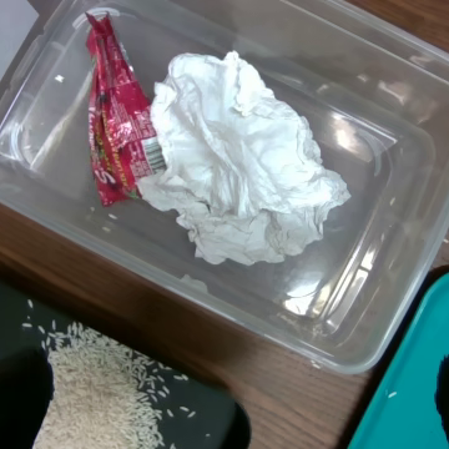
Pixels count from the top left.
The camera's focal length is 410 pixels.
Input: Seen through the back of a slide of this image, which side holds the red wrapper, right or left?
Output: right
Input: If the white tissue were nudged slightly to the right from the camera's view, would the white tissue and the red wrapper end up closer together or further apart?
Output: further apart
